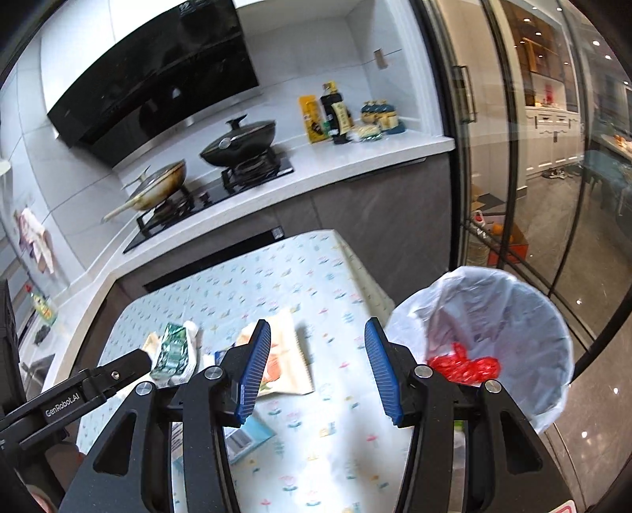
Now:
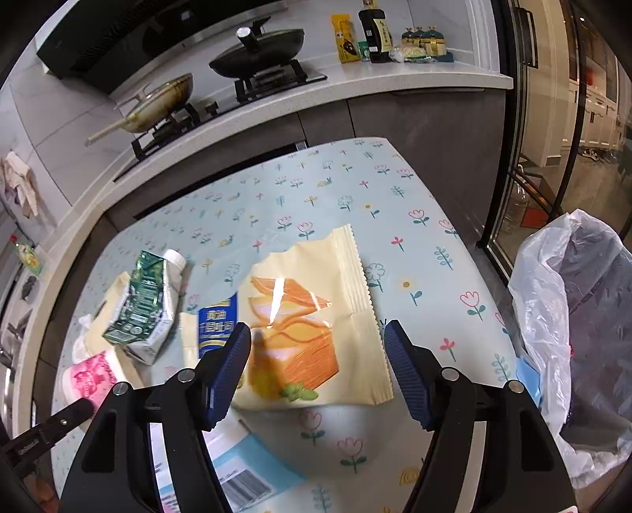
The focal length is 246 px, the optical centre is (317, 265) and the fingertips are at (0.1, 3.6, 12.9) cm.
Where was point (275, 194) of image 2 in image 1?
[255, 281]
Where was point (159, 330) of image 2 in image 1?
[188, 369]
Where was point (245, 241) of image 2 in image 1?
[237, 314]
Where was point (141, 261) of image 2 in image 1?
[169, 329]
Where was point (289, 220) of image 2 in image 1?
[264, 300]
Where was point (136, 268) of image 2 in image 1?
[166, 334]
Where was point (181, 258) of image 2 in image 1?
[195, 326]
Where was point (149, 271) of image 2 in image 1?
[176, 335]
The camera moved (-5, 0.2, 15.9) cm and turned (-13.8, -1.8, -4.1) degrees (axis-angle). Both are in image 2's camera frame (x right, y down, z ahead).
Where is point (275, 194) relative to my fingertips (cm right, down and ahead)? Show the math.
In image 1: (255, 281)
Lens distortion: too large to triangulate
Depth by eye ≈ 30.0 cm
Right of the camera ≈ -5.3 cm
Down from the camera ≈ -9.0 cm
From the fingertips = (right, down, depth) − fingertips = (-5.3, -9.0, 30.0) − (0.1, 3.6, 12.9) = (-5.4, -12.6, 17.1) cm
Would the fingertips close on that exact spot? no
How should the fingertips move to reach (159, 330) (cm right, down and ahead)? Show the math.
In image 1: (188, 369)
Lens distortion: too large to triangulate
Depth by eye ≈ 19.3 cm
Right of the camera ≈ -15.1 cm
Down from the camera ≈ 6.2 cm
From the fingertips = (right, down, depth) − fingertips = (-15.1, 6.2, 19.3) − (0.1, 3.6, 12.9) = (-15.2, 2.6, 6.4) cm
Would the fingertips close on that exact spot? no
